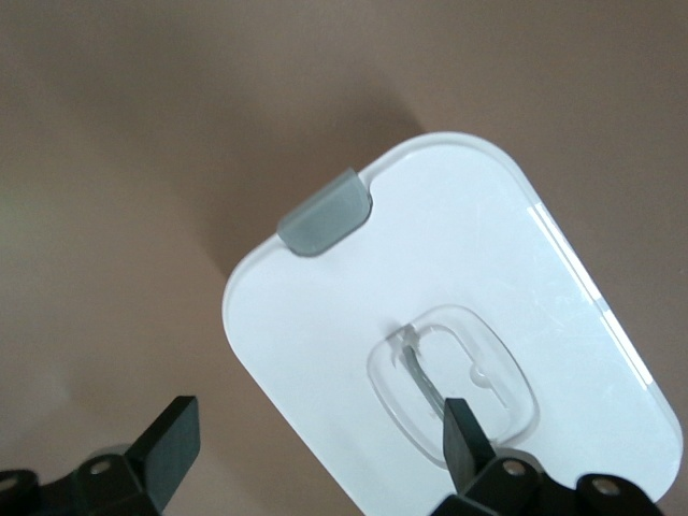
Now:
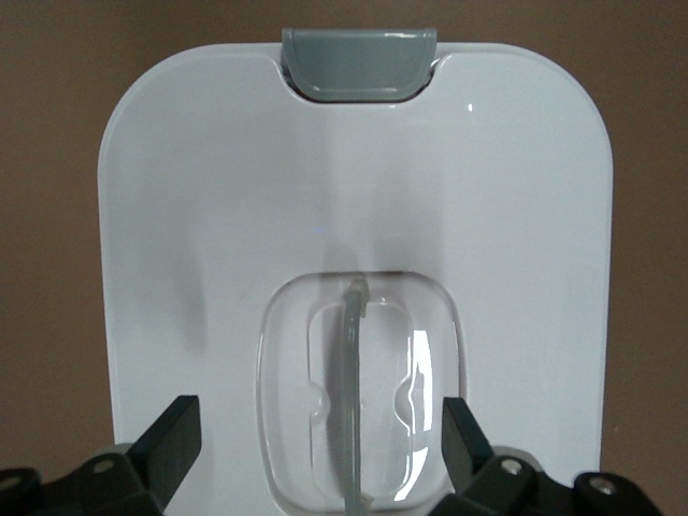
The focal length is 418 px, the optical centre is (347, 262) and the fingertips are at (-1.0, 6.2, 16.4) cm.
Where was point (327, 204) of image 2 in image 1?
[362, 302]
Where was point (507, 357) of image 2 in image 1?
[524, 319]
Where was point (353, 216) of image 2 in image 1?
[380, 299]
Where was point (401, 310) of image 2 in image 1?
[444, 329]
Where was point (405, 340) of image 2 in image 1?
[456, 344]
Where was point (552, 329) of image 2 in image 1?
[540, 288]
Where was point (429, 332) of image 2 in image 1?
[468, 332]
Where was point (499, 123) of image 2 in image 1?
[428, 196]
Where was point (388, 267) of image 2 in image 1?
[418, 314]
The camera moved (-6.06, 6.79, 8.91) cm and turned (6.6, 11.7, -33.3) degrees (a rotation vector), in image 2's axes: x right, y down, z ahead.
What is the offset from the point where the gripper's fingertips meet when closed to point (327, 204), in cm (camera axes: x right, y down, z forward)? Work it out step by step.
In image 1: (362, 302)
Lens distortion: small
Without the rotation = (362, 302) rotated by (-6.6, -11.7, 33.3) degrees = (241, 327)
Parallax in y = 327 − 204 = 123 px
Pixels from centre = 327 − 262 = 65 px
Depth = (focal length × move down − pixels from centre × move ahead) ÷ parallax = (418 × 6.79 − 65 × 8.91) ÷ 123 = (2838.22 − 579.15) ÷ 123 = 2259.07 ÷ 123 = 18.4 cm
Right of the camera = (x − centre x) × depth ÷ focal length = (327 − 347) × 18.4 ÷ 418 = -0.9 cm
Down from the camera = (y − centre y) × depth ÷ focal length = (204 − 262) × 18.4 ÷ 418 = -2.6 cm
From the fingertips = (right, down, depth) − fingertips = (-0.9, -2.6, 18.4) − (-1.0, 6.2, 16.4) = (0.1, -8.8, 2.0) cm
Between the fingers? no
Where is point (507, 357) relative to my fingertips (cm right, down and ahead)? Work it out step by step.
In image 1: (524, 319)
Lens distortion: small
Without the rotation = (524, 319) rotated by (-6.6, -11.7, 33.3) degrees = (367, 426)
Parallax in x = 367 − 507 = -140 px
Pixels from centre = 367 − 347 = 20 px
Depth = (focal length × move right − pixels from centre × move ahead) ÷ parallax = (418 × (-6.06) − 20 × 8.91) ÷ (-140) = (-2533.08 − 178.2) ÷ (-140) = -2711.28 ÷ (-140) = 19.4 cm
Right of the camera = (x − centre x) × depth ÷ focal length = (507 − 347) × 19.4 ÷ 418 = 7.4 cm
Down from the camera = (y − centre y) × depth ÷ focal length = (357 − 262) × 19.4 ÷ 418 = 4.4 cm
From the fingertips = (right, down, depth) − fingertips = (7.4, 4.4, 19.4) − (-1.0, 6.2, 16.4) = (8.4, -1.8, 3.0) cm
Between the fingers? no
